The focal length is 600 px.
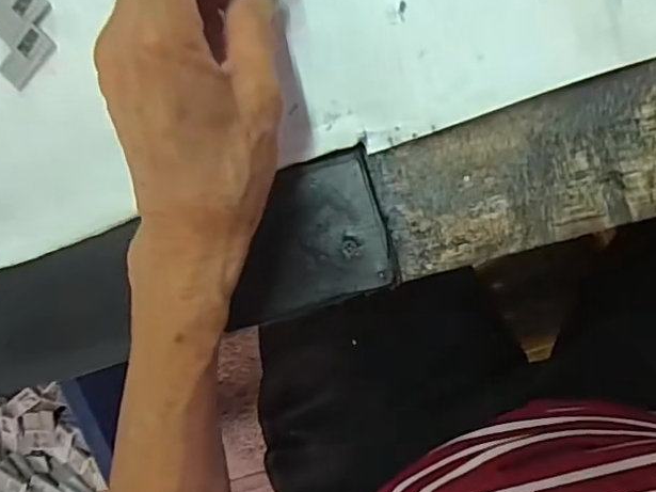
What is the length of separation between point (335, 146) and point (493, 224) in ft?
0.240

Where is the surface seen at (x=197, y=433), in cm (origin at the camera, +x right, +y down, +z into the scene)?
(-5.0, 7.3, 23.4)

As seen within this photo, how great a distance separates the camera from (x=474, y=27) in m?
0.233

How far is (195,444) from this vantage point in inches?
9.22

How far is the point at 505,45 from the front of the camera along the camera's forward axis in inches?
9.11

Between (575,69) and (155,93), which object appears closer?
(155,93)

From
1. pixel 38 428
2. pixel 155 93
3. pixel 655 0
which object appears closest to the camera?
pixel 155 93

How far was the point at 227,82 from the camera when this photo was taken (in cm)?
20.0

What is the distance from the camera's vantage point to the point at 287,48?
25.6 centimetres

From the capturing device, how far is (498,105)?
234 mm

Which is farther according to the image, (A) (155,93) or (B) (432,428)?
(B) (432,428)

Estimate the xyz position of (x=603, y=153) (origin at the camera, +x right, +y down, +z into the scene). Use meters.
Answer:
(0.110, -0.037, 0.237)

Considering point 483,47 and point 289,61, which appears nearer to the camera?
point 483,47

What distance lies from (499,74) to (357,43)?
59mm

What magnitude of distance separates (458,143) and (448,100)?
0.018m

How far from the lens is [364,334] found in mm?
325

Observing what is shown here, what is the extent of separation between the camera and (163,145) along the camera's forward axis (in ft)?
0.640

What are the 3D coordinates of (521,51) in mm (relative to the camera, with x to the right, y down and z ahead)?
(75, -75, 230)

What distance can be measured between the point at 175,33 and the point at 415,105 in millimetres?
101

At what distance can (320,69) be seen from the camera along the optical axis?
0.254 metres

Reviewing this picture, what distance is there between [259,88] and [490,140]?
98 mm

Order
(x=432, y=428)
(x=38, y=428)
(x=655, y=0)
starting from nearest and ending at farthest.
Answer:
(x=655, y=0) < (x=432, y=428) < (x=38, y=428)

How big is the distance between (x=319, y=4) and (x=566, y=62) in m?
0.102
